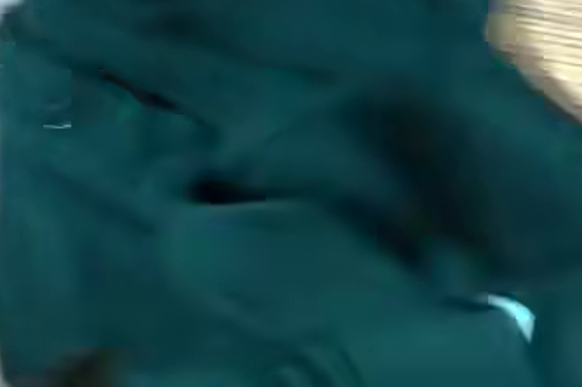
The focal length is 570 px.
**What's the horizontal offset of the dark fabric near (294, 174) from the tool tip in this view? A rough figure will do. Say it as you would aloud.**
Left: three centimetres.

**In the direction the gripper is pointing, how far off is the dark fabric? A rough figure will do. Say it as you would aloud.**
Eleven centimetres.

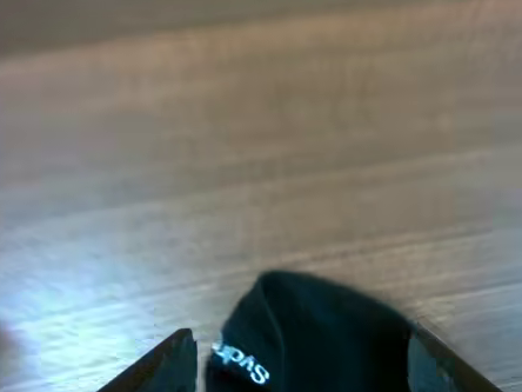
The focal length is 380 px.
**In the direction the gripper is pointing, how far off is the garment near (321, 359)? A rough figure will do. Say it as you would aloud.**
Five centimetres.

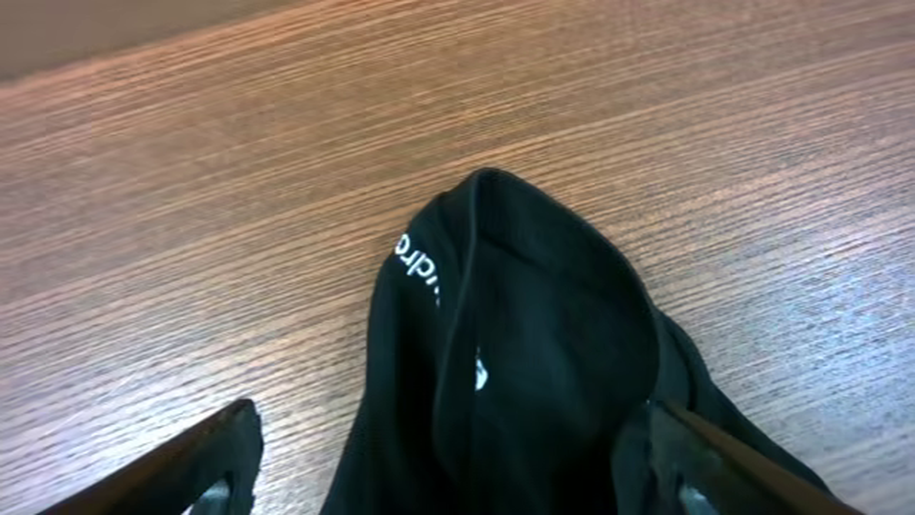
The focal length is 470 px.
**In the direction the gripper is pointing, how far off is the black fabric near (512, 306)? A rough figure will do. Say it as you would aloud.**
Six centimetres.

